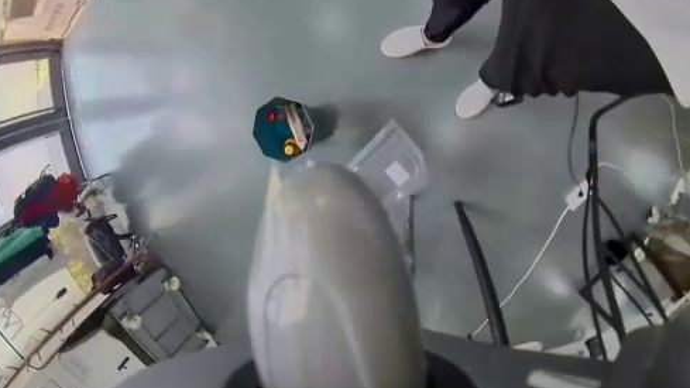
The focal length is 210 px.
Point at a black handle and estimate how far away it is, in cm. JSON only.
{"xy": [480, 270], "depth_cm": 65.0}
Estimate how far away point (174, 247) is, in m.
1.528
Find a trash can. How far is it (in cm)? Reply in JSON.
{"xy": [282, 127], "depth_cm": 80.6}
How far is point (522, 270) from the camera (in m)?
1.051
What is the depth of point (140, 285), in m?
1.433
